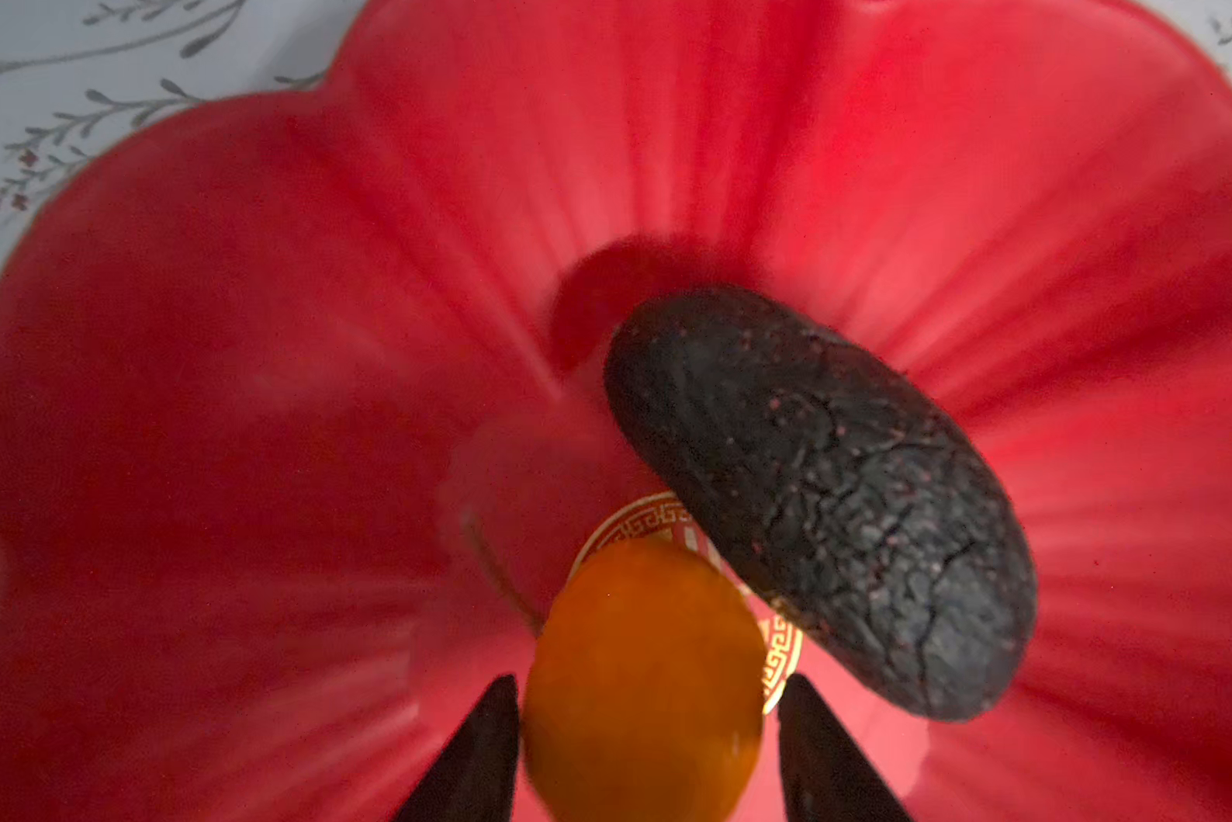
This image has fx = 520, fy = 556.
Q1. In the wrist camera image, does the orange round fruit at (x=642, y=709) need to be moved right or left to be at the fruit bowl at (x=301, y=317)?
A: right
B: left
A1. B

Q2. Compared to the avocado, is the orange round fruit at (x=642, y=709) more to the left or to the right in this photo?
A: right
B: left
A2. B

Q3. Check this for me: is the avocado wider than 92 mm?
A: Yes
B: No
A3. B

